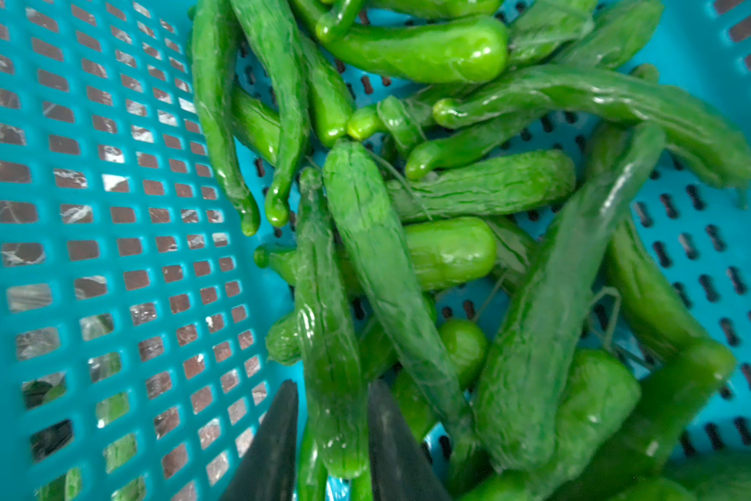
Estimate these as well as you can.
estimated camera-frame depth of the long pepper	10.6 cm
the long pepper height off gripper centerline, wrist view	Up by 1.6 cm
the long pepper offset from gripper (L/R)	Left by 0.2 cm
